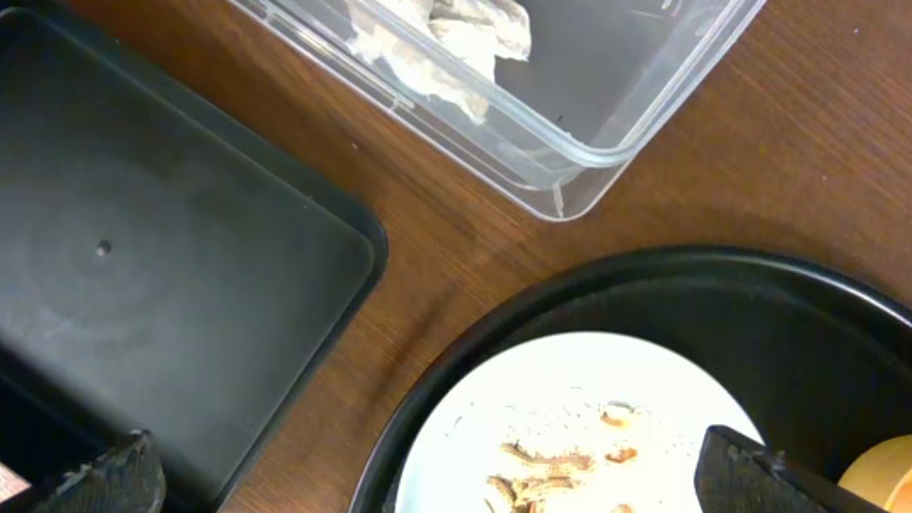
[request] How far in front of the end effector tip, along its axis, is the shallow black rectangular tray at x=135, y=268 in inches? Answer in a sentence.
[reply] The fingertips would draw even with the shallow black rectangular tray at x=135, y=268 after a forward move of 7.5 inches.
[request] Checking alignment with the shallow black rectangular tray at x=135, y=268: does the arm go left or right? Answer in a sentence.
[reply] The lateral correction needed for the shallow black rectangular tray at x=135, y=268 is to the left.
